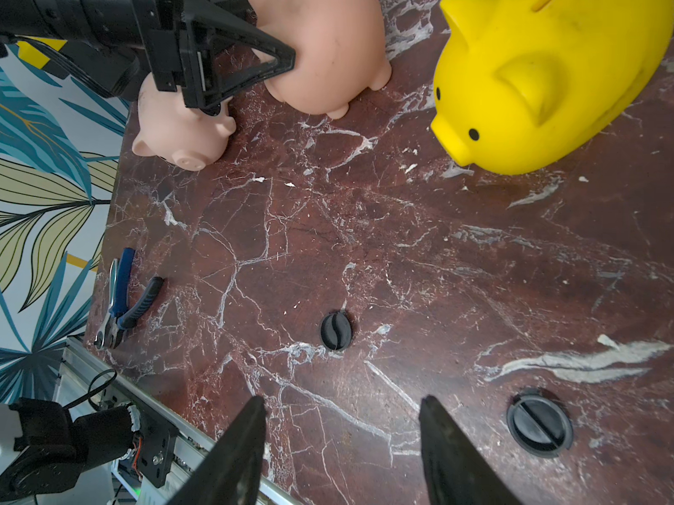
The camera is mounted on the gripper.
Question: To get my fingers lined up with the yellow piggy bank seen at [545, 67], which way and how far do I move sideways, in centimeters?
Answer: That's 9 cm right.

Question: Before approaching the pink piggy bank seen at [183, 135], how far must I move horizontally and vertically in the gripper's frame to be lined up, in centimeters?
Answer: It's 19 cm left and 5 cm up in the gripper's frame.

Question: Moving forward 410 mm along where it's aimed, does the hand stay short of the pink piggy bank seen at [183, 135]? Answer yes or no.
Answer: no

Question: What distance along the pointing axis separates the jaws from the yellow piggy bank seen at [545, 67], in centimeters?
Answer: 8 cm along the approach axis.

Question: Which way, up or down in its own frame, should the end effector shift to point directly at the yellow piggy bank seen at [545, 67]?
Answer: Shift up.

